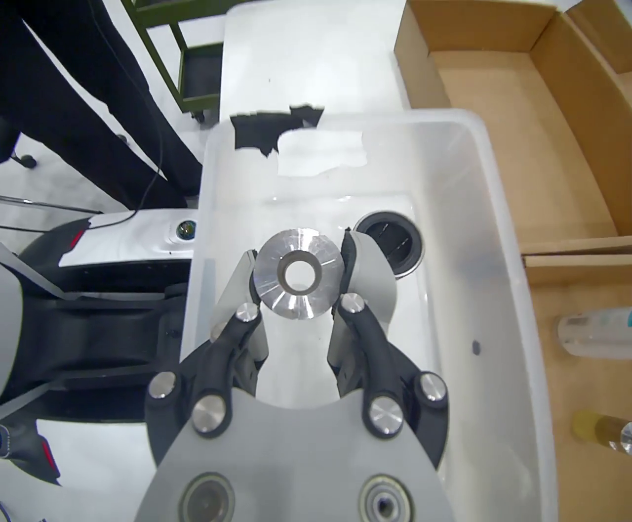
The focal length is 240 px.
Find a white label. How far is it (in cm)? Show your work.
Position in the image: (321, 155)
Endpoints: (279, 153), (365, 151)
Apparent span = √((365 - 279)² + (153 - 151)²) = 86 px
Actual span ≈ 7.1 cm
Distance = focal length × actual span / apparent span = 240 × 7.1 / 86 = 19.8 cm
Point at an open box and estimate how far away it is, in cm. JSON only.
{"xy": [518, 113], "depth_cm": 26.8}
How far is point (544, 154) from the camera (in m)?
0.25
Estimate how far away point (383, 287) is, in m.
0.10
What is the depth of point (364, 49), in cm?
32.1
